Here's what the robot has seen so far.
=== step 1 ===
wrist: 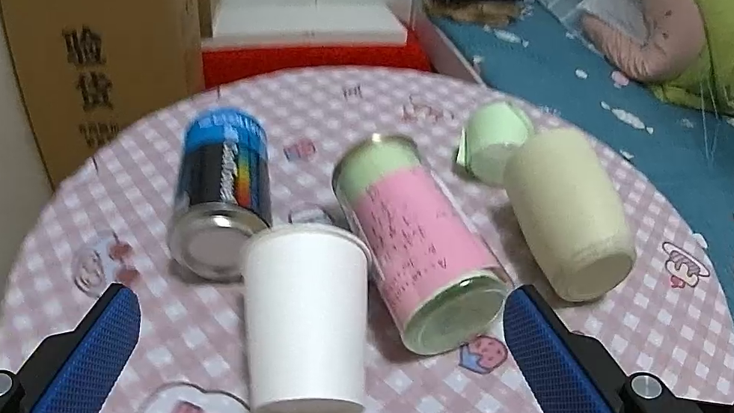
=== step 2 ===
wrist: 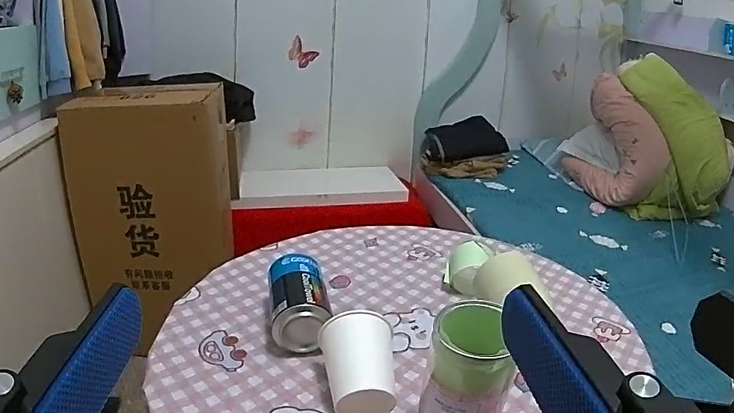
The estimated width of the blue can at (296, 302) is 6 cm.
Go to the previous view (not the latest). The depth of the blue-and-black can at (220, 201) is 25 cm.
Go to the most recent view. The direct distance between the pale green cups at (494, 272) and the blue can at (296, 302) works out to 22 cm.
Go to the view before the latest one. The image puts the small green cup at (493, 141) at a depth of 34 cm.
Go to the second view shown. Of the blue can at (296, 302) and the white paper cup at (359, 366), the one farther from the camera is the blue can.
